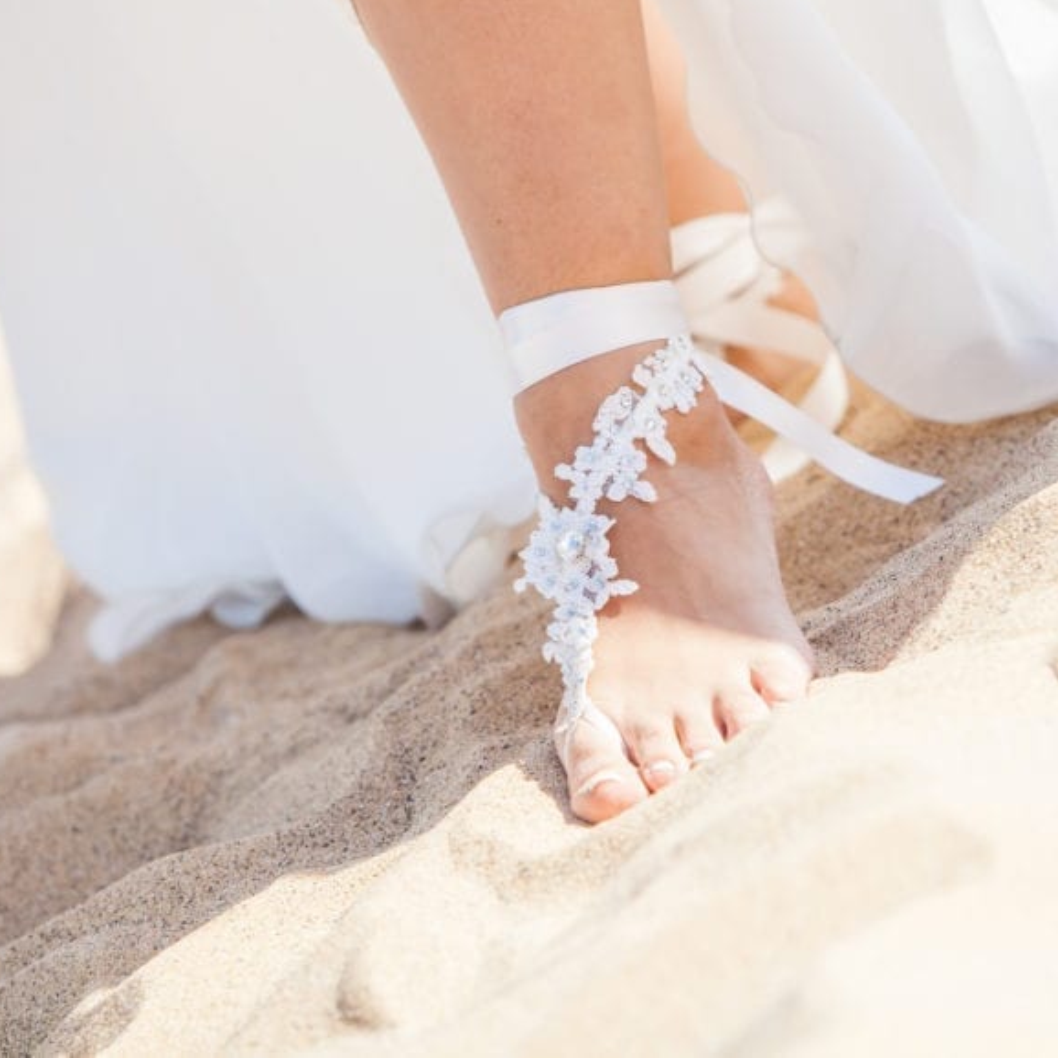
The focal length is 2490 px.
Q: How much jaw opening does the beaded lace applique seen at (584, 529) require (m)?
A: 0.035 m
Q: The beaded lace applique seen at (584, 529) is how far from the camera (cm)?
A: 77.2 cm
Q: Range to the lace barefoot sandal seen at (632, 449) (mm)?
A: 771 mm
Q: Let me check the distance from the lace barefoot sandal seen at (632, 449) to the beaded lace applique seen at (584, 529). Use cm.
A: 2.9 cm
